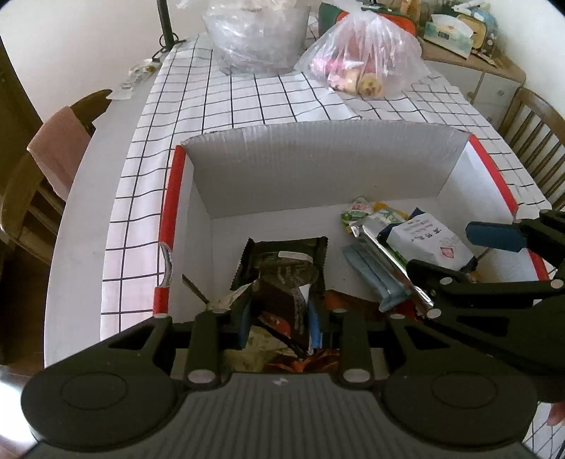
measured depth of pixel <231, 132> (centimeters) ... 20
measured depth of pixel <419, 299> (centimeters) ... 18
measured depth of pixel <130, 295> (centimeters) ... 24
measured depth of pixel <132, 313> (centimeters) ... 23
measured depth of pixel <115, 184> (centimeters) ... 32
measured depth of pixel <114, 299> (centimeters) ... 23
